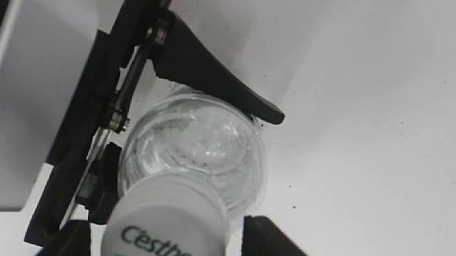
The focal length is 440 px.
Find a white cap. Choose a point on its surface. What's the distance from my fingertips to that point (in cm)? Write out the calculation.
Where the fingertips would meet: pixel (166, 251), depth ≈ 12.1 cm
White cap: pixel (165, 237), depth ≈ 10.8 cm
Ahead = object depth − fingertip depth = 10.8 − 12.1 = -1.3 cm
Right of the fingertips ≈ 0.0 cm
Down from the fingertips ≈ -0.6 cm
Straight-line distance = √(ahead² + right² + down²) = √((-1.3)² + 0.0² + (-0.6)²) = 1.4 cm
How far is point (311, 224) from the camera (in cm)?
27.9
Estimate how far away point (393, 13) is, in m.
0.236
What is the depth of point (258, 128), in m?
0.262
